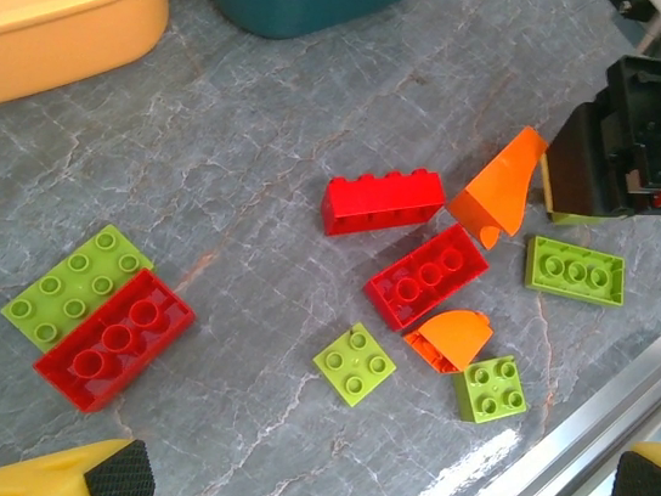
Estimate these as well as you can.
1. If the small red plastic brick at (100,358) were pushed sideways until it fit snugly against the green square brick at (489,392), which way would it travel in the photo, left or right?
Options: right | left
right
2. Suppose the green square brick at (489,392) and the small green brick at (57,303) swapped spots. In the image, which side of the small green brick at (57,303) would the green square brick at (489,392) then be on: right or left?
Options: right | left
left
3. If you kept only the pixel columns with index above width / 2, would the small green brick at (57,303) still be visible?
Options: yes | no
no
